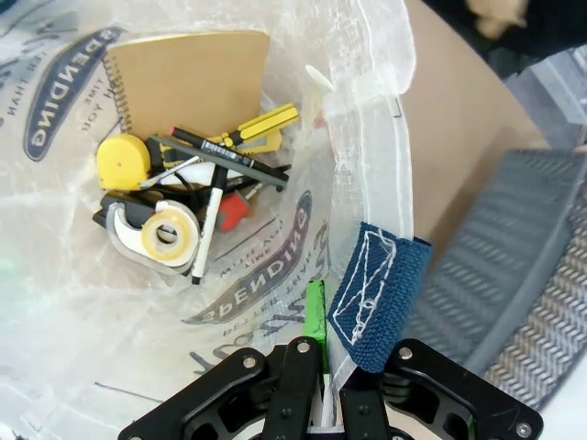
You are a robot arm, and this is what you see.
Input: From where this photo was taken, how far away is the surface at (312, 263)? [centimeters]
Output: Looks like 17.7 cm.
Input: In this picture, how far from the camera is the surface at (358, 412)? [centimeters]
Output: Looks like 7.7 cm.
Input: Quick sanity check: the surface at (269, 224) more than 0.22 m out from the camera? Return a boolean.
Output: True
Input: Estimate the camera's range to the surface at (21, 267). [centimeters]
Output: Roughly 18.8 cm.
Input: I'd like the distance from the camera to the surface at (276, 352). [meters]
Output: 0.106 m, roughly.
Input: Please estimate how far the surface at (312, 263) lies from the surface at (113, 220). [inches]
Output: Straight line: 8.3 in.
